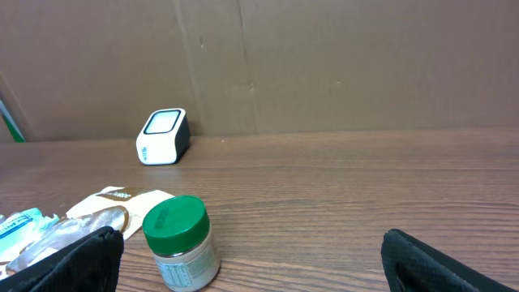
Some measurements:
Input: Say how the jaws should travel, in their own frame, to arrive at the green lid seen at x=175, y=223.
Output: 3.3 in to the left, then 4.3 in down, then 5.3 in forward
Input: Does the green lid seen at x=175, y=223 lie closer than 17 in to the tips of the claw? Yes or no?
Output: Yes
